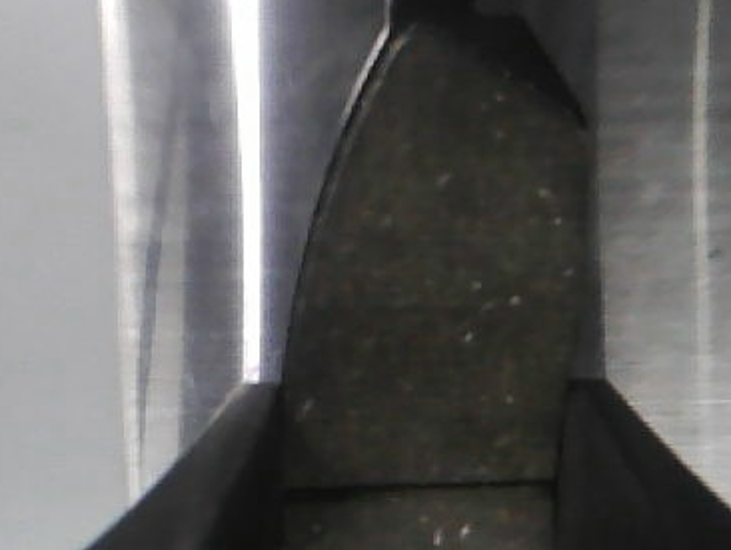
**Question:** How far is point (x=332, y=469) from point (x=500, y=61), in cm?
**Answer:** My estimate is 4.9 centimeters.

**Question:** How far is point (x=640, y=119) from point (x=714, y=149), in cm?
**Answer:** My estimate is 1.4 centimeters.

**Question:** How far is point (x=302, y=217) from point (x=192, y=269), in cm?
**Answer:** My estimate is 1.9 centimeters.

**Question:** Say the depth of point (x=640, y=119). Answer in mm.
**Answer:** The depth is 150 millimeters.

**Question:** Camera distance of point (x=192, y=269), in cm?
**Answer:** 15.0 centimeters or so.

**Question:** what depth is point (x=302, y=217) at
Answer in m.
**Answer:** 0.146 meters or so.

